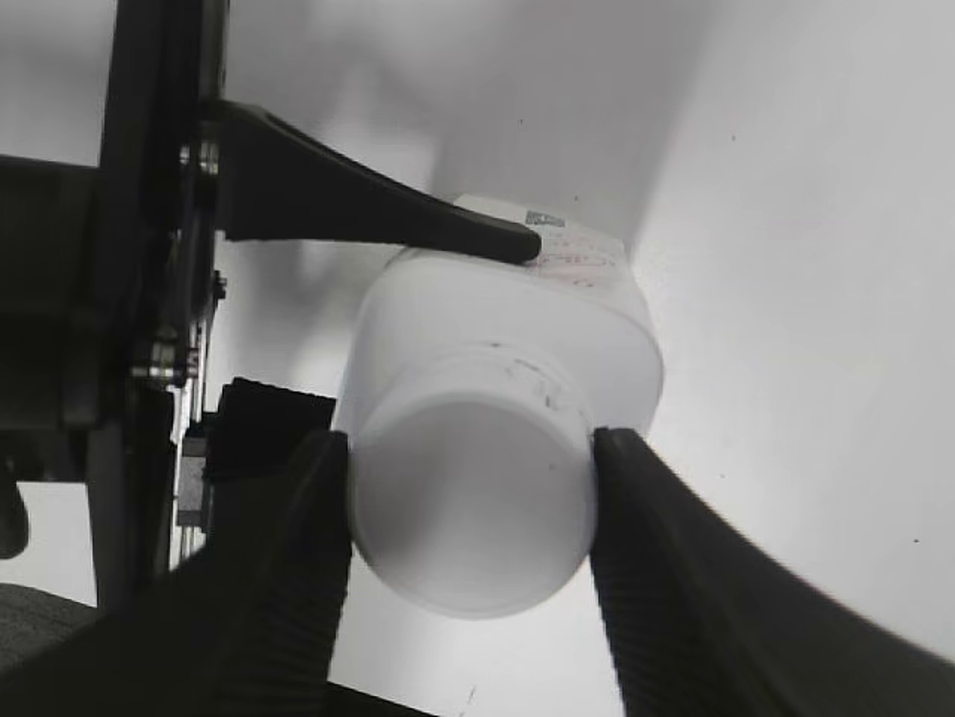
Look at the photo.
Input: Quick one: fingertip distance to the cap, in mm? No need to be exact.
Output: 18 mm.
